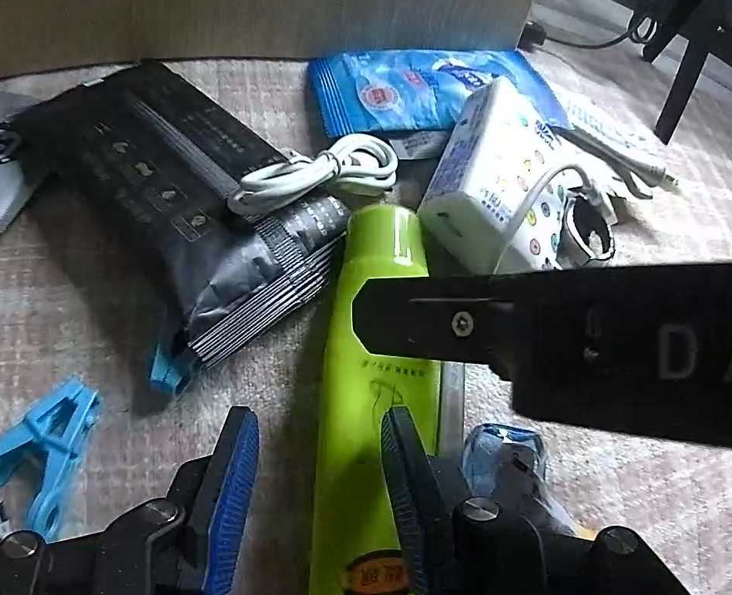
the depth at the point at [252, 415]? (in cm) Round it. 12 centimetres
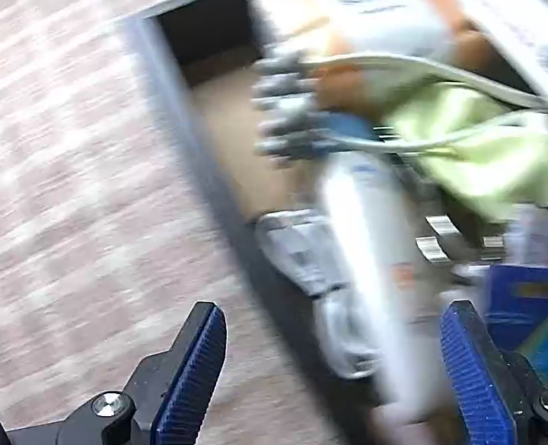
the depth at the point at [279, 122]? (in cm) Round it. 18 centimetres
